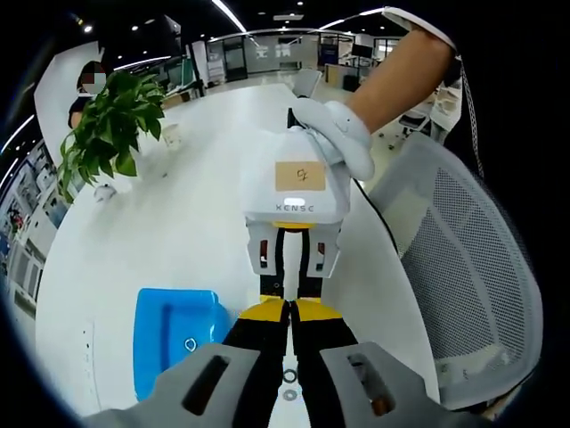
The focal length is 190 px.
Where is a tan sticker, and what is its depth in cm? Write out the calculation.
Position in the image: (294, 176)
Endpoints: (275, 176), (324, 175)
Span in pixels = √((324 - 275)² + (176 - 175)²) = 49 px
Real span ≈ 2.5 cm
Distance from the camera = focal length × real span / span in pixels = 190 × 2.5 / 49 = 9.7 cm
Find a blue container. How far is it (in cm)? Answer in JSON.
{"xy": [176, 321], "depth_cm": 19.7}
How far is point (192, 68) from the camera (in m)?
1.004
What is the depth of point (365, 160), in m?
0.097
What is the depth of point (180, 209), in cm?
34.4
